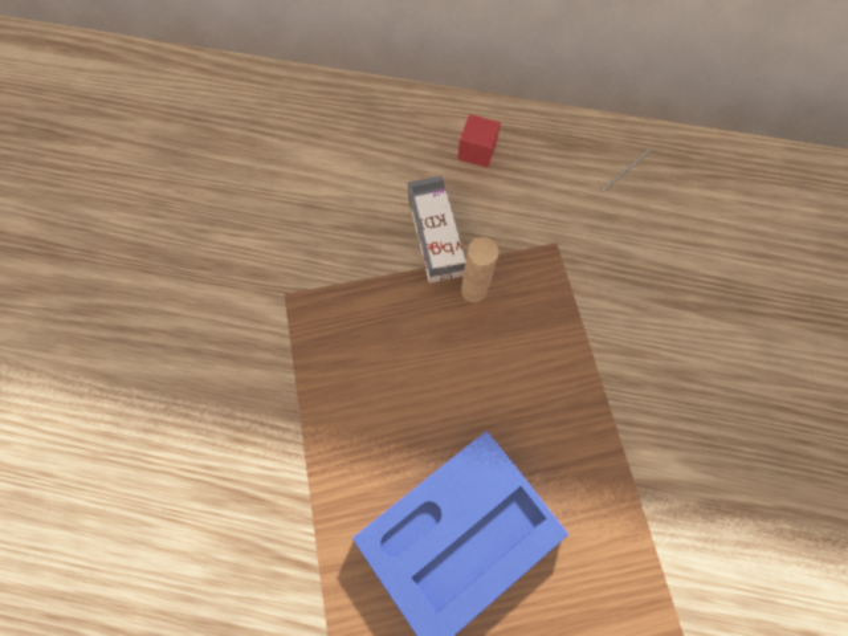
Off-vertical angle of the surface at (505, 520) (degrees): 90°
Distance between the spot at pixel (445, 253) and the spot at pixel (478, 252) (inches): 2.4 inches
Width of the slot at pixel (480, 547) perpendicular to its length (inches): 1.2 inches
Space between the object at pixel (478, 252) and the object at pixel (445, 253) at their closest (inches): 0.2 inches
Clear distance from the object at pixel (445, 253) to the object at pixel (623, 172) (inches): 6.2 inches
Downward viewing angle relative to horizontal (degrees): 70°
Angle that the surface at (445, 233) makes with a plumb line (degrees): 90°
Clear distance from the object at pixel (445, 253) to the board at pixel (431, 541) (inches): 5.8 inches
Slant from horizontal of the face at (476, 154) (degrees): 90°
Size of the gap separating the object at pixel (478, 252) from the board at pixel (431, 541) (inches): 4.7 inches
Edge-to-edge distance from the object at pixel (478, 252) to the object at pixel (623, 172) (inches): 6.3 inches
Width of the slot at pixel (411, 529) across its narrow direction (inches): 0.8 inches
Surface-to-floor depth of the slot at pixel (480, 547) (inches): 0.3 inches
